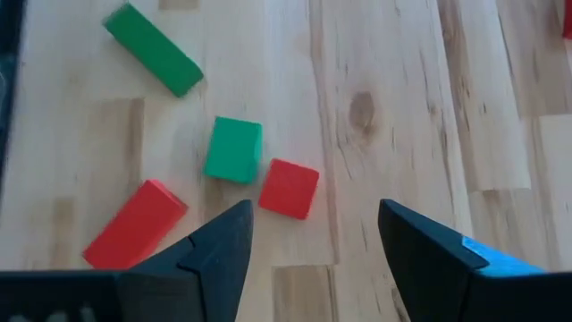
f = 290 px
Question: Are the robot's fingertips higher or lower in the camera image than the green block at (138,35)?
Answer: lower

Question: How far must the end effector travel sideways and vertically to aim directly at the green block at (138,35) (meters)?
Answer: 0.118 m left, 0.068 m up

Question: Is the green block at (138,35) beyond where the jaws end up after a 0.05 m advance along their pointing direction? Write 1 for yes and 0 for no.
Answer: 1

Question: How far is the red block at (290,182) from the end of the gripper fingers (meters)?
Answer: 0.058 m

